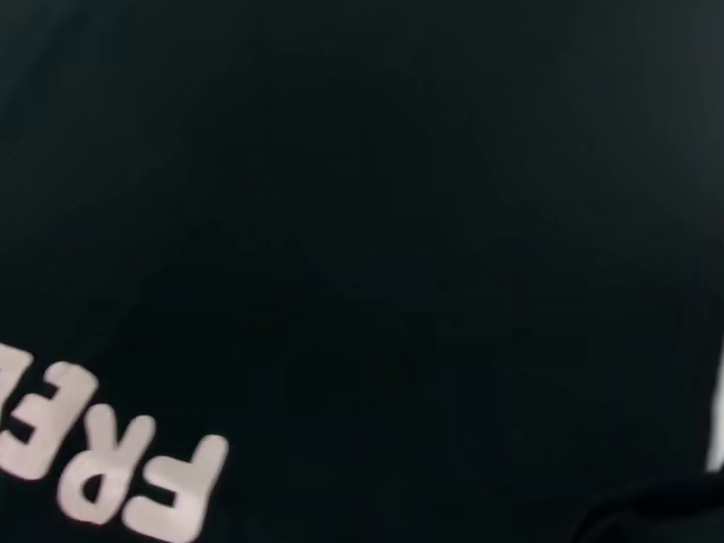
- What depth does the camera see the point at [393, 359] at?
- 12.5 in
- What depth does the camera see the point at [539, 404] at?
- 11.6 in
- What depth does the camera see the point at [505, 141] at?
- 14.4 in
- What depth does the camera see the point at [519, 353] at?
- 12.1 in
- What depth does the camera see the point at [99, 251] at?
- 14.9 in
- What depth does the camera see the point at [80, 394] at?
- 13.2 in
